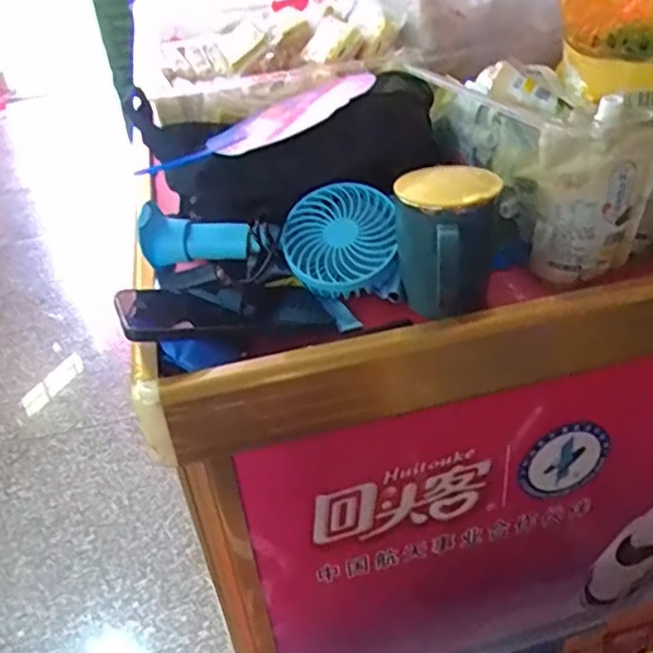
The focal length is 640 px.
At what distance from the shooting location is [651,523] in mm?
666

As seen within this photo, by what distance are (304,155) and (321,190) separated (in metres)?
0.04

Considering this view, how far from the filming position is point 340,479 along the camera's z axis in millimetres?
529

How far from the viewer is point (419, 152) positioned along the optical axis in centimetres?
60.8

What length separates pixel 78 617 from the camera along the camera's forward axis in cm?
103.8

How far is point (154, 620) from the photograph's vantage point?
3.402ft

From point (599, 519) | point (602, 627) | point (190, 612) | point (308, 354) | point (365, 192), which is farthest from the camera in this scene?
point (190, 612)

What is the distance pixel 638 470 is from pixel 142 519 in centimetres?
90.0

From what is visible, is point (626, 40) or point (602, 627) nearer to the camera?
point (626, 40)

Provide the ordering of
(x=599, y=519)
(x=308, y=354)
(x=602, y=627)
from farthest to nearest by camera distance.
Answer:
(x=602, y=627), (x=599, y=519), (x=308, y=354)

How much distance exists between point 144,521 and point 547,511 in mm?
826

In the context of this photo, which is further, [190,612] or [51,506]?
[51,506]

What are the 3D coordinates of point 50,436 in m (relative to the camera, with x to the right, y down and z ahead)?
(-0.579, 0.231, 1.344)

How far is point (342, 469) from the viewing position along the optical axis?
52.2 centimetres

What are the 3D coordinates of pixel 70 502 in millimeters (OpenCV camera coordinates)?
(-492, 338, 1235)

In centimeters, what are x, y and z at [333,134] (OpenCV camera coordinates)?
(0.6, -16.0, 53.4)

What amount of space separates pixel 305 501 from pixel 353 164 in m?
0.29

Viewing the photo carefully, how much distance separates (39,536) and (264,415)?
91.5 centimetres

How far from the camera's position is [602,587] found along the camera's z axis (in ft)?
2.31

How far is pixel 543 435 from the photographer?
1.848 ft

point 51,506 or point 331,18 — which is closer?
point 331,18

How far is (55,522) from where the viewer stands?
1190mm

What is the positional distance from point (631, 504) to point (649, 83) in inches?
15.68
